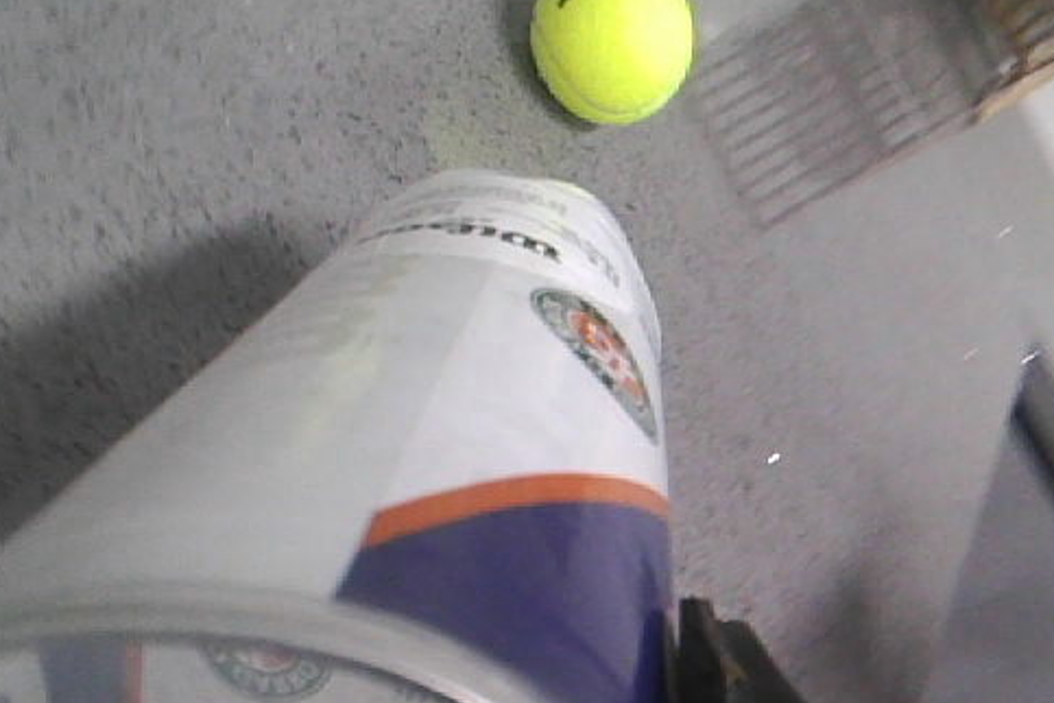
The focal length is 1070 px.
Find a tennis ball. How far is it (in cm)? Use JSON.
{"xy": [614, 36], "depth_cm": 41.1}
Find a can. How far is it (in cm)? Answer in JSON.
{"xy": [372, 555], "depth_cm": 8.9}
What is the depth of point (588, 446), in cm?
12.1
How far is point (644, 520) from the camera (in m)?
0.123
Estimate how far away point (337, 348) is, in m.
0.117
